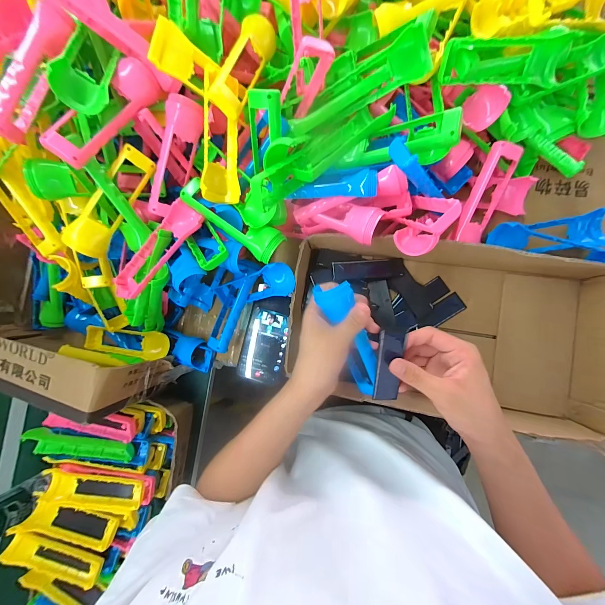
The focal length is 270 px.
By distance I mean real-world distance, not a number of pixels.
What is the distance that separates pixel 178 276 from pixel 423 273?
0.368 m

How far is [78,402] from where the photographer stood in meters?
0.349

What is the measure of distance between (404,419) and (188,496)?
1.167 ft

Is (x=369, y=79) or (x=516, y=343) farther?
(x=516, y=343)

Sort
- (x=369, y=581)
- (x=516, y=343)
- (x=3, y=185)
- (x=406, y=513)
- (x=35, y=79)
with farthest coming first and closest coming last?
(x=516, y=343)
(x=3, y=185)
(x=35, y=79)
(x=406, y=513)
(x=369, y=581)

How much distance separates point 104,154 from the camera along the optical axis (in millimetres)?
408

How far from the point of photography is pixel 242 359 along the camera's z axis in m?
0.469

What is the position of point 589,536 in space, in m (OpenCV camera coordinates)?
(1.242, 1.010, 1.187)

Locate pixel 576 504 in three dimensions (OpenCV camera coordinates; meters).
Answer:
(1.206, 0.893, 1.211)

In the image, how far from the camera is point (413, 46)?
33.0 cm

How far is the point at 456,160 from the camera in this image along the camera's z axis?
393 mm

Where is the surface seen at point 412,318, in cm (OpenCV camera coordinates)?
(17.0, 2.5, 42.4)

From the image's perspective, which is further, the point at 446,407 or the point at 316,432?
the point at 316,432

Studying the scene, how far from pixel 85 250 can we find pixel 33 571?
54.4cm

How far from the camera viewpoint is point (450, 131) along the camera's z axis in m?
0.303

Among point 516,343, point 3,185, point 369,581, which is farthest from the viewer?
point 516,343

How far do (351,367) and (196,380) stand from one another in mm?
352

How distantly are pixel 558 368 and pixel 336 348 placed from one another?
0.366 meters

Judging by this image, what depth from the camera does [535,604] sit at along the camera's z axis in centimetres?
19.3

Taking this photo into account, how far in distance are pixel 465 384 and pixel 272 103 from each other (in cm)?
37.1

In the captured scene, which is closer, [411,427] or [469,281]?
[469,281]

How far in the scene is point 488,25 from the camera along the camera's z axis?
0.372m

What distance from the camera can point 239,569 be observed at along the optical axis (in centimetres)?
22.3
